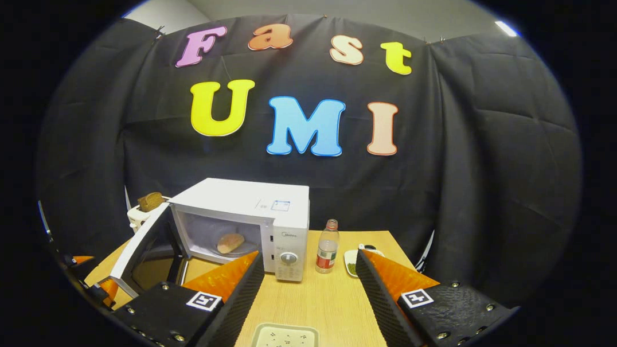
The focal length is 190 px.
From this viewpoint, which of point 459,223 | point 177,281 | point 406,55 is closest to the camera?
point 177,281

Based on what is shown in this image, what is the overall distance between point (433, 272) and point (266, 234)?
3.038 feet

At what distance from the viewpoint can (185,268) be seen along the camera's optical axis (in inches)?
15.89

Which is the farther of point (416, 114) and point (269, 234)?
point (416, 114)

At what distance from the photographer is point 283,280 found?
1.514ft

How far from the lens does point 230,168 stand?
0.813 meters

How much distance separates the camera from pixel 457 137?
65.8cm

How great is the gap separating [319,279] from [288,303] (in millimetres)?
141

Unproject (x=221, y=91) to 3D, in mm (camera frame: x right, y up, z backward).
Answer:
(-411, 444, -722)

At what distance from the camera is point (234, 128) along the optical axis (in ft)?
2.523

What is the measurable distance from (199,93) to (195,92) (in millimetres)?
28

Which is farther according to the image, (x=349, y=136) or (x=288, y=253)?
(x=349, y=136)

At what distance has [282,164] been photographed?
0.836m

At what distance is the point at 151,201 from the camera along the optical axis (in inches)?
18.49

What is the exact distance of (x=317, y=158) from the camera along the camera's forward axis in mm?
844

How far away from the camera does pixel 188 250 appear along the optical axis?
448 millimetres

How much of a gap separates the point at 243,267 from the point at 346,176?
0.796 metres

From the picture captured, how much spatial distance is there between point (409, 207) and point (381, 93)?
714 mm

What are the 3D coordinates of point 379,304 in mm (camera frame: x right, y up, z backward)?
(41, -85, -74)

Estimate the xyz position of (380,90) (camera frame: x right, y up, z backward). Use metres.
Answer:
(0.364, 0.481, -0.795)

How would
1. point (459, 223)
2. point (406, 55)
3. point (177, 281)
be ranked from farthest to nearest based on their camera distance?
point (406, 55), point (459, 223), point (177, 281)

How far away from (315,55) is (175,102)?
0.759 metres

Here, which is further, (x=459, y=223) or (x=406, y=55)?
(x=406, y=55)
